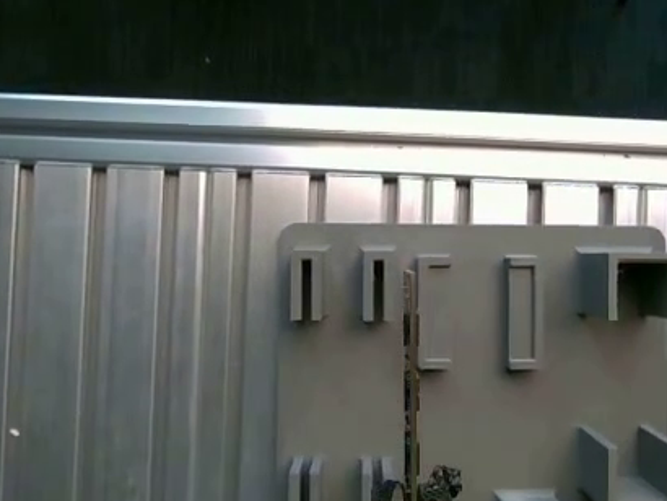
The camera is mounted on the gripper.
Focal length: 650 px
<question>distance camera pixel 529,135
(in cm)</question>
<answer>34.4 cm</answer>
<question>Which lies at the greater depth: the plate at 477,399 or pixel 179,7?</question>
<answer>Pixel 179,7</answer>
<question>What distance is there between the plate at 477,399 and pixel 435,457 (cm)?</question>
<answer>3.8 cm</answer>
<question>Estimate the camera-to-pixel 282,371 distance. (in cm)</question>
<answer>34.3 cm</answer>
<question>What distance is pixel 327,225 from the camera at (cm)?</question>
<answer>34.1 cm</answer>
